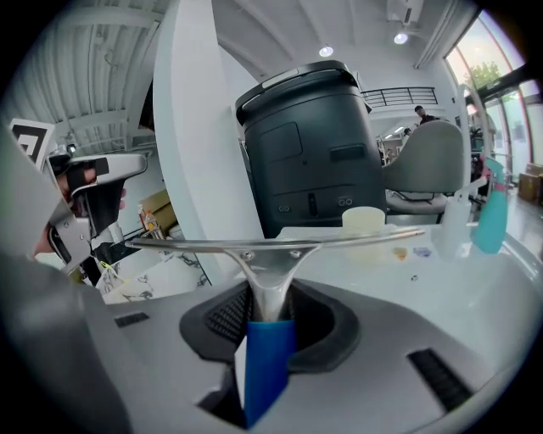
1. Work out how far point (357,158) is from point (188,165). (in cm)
About 50.2 centimetres, straight-line.
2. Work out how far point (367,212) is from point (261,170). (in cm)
About 40.9 centimetres, straight-line.
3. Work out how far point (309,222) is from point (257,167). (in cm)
About 31.0 centimetres, straight-line.
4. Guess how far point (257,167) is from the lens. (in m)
0.516 metres.
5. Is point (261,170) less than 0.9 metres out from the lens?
Yes
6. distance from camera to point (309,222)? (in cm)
Close to 48.6 centimetres.
